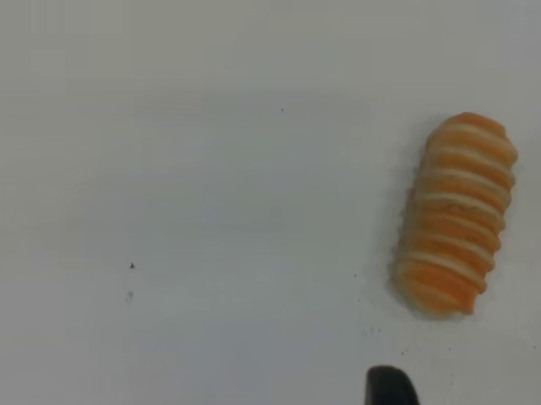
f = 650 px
Tell me the distance from the camera to the small ridged orange bun at <454, 223>. (Unit: meters) Number only.
Answer:
0.418
0.04 m wide hole, the small ridged orange bun at <454, 223> pass or not
Answer:
nope
